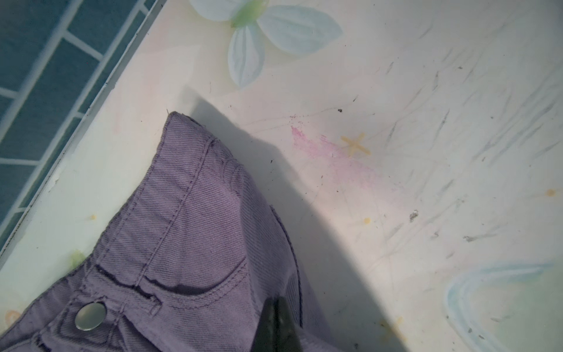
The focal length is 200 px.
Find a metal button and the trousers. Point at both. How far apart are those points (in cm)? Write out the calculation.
Metal button: pixel (90, 316), depth ~ 16.3 cm
Trousers: pixel (189, 228), depth ~ 15.5 cm
Gap in the image plane ~ 11.0 cm
Depth gap = 16.3 - 15.5 = 0.8 cm
Straight-line distance = sqrt(gap in the image plane**2 + depth gap**2) = sqrt(11.0**2 + 0.8**2) = 11.0 cm
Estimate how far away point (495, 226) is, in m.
0.141
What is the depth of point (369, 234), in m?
0.150
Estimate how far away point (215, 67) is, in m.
0.156
